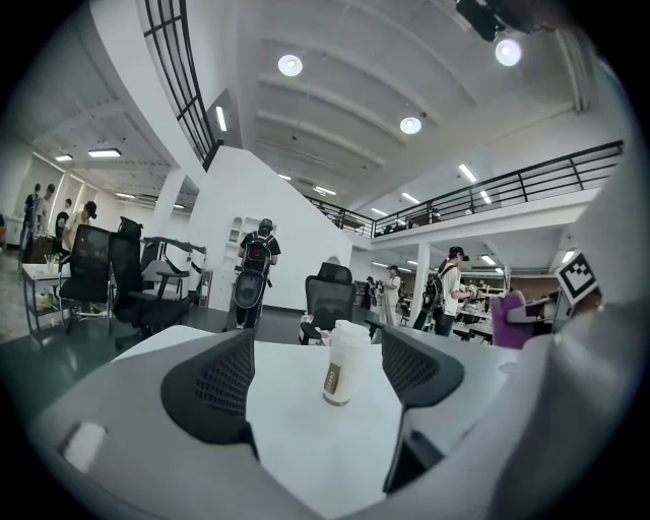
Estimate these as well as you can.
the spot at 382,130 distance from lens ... 4.37 meters
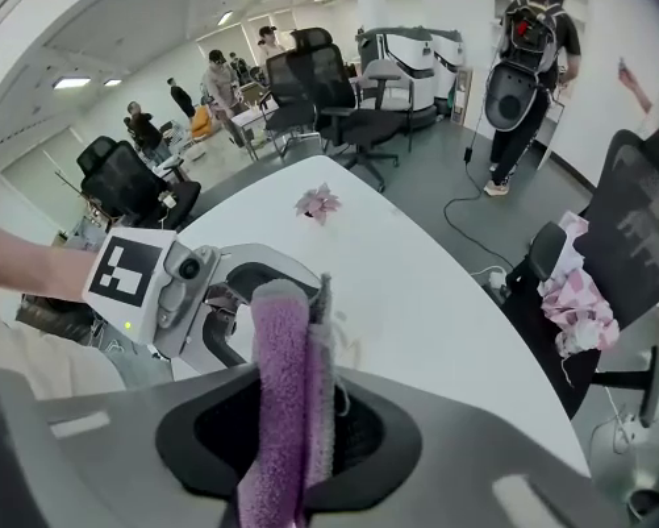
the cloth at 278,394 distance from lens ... 0.07 meters
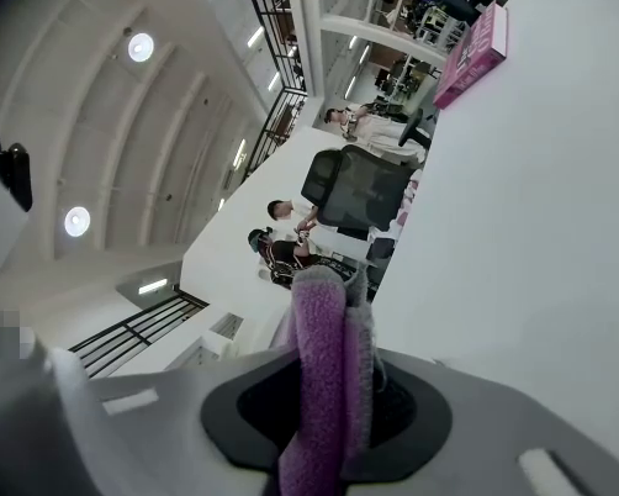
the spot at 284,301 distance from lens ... 3.40 meters
